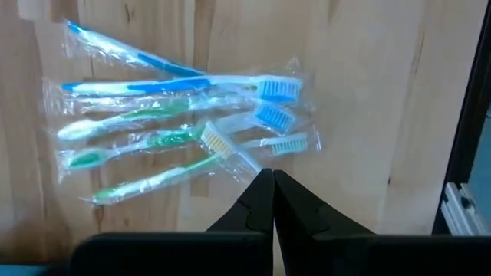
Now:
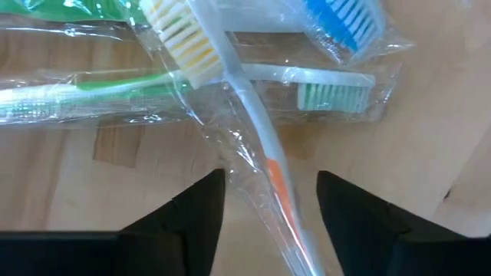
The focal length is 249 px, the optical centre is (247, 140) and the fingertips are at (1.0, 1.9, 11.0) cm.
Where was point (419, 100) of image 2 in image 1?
[340, 134]
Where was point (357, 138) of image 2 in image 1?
[313, 160]
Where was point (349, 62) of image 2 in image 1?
[284, 134]
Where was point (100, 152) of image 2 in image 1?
[193, 192]
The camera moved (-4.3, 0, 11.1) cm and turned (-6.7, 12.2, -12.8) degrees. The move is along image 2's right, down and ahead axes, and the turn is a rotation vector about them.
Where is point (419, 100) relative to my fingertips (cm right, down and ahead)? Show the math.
In image 1: (340, 134)
Lens distortion: small
With the camera's turn undone = (340, 134) rotated by (6.7, -12.2, 12.8) degrees = (286, 120)
Disparity in x = 286 - 419 = -133 px
Pixels from centre = 286 - 247 = 39 px
Depth = (focal length × move right - pixels from centre × move ahead) / disparity = (249 × (-4.3) - 39 × 11.1) / (-133) = (-1070.7 - 432.9) / (-133) = -1503.6 / (-133) = 11.3 cm
Right of the camera = (x - centre x) × depth / focal length = (419 - 247) × 11.3 / 249 = 7.8 cm
Down from the camera = (y - centre y) × depth / focal length = (100 - 140) × 11.3 / 249 = -1.8 cm
Offset = (right, down, depth) - fingertips = (7.8, -1.8, 11.3) - (1.0, 1.9, 11.0) = (6.8, -3.7, 0.3) cm
Is that point where the fingertips would close? no
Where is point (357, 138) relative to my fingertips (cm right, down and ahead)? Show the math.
In image 1: (313, 160)
Lens distortion: small
With the camera's turn undone = (313, 160) rotated by (6.7, -12.2, 12.8) degrees = (256, 139)
Disparity in x = 256 - 357 = -101 px
Pixels from centre = 256 - 247 = 9 px
Depth = (focal length × move right - pixels from centre × move ahead) / disparity = (249 × (-4.3) - 9 × 11.1) / (-101) = (-1070.7 - 99.9) / (-101) = -1170.6 / (-101) = 11.6 cm
Right of the camera = (x - centre x) × depth / focal length = (357 - 247) × 11.6 / 249 = 5.1 cm
Down from the camera = (y - centre y) × depth / focal length = (138 - 140) × 11.6 / 249 = -0.1 cm
Offset = (right, down, depth) - fingertips = (5.1, -0.1, 11.6) - (1.0, 1.9, 11.0) = (4.1, -2.0, 0.6) cm
Is that point where the fingertips would close? maybe
